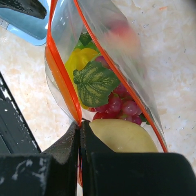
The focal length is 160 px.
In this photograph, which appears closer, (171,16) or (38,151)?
(171,16)

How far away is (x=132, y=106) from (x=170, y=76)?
188 millimetres

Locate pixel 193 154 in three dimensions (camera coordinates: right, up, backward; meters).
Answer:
(0.206, -0.123, -0.359)

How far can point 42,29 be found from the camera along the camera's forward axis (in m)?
0.30

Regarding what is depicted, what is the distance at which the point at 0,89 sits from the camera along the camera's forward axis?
0.33 meters

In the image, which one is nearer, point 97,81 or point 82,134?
point 82,134

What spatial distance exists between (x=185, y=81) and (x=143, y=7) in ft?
0.55

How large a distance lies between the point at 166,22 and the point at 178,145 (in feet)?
0.83

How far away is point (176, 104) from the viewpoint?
34.2 cm

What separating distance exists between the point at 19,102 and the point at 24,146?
0.10 m

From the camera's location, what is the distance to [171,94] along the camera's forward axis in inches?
13.31

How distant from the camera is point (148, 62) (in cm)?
32.8

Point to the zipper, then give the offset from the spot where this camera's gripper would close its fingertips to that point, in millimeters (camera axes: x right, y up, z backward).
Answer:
[61,77], offset (-13, 37, 24)

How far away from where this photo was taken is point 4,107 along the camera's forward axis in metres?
0.34

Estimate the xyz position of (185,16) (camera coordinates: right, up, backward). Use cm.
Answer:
(16.4, 15.3, -31.6)

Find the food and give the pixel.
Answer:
[122, 106]

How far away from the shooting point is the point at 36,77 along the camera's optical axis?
330 mm

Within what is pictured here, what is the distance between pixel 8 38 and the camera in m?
0.32

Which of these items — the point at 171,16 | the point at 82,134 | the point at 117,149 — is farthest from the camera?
the point at 171,16
